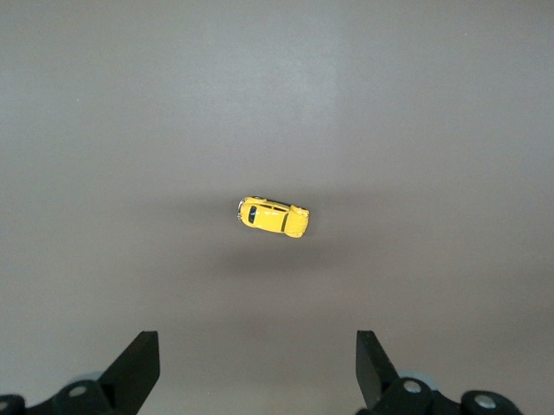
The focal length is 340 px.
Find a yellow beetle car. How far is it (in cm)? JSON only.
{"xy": [268, 215], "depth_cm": 49.8}
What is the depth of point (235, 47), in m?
0.476
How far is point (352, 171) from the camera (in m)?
0.518
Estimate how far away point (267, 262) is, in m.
0.549
